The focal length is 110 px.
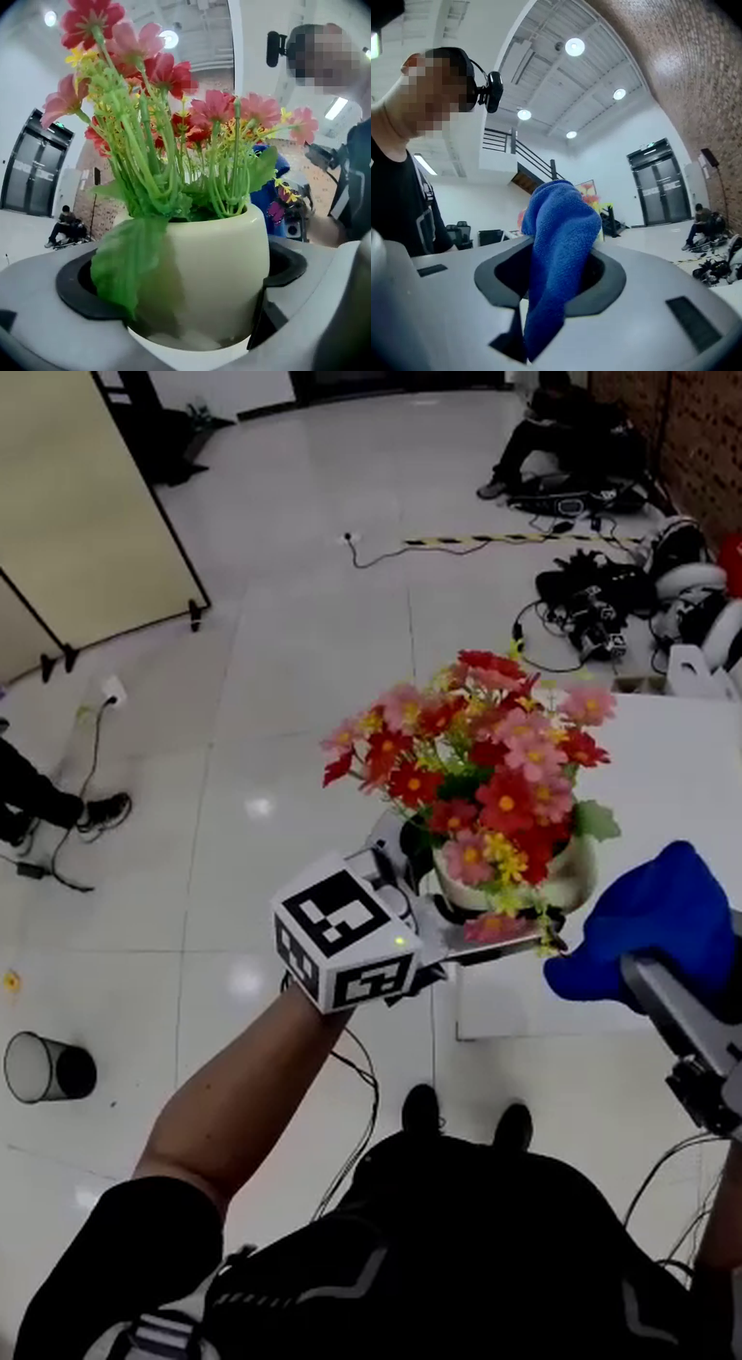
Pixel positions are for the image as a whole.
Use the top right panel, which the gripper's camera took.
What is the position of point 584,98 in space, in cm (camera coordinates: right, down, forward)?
(129.7, -391.1, 410.5)

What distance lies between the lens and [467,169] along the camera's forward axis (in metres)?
2.399

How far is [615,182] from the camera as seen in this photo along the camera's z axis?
4.872m

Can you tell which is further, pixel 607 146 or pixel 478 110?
pixel 607 146

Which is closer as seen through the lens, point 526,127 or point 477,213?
point 477,213

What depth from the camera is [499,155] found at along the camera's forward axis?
2.916 meters

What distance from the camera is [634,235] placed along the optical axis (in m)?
3.197

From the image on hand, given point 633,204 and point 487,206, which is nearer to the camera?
point 487,206

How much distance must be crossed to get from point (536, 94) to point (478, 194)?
4602 mm

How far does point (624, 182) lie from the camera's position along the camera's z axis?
179.53 inches

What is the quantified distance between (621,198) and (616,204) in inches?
14.18

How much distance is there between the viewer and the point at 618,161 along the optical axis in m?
4.757

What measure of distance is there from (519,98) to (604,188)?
5.826 metres

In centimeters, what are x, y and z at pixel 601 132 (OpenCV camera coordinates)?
(251.2, -291.7, 544.1)

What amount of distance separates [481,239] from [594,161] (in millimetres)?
6141

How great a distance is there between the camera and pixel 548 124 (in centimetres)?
571.8

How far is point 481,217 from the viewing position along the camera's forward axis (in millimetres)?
3332
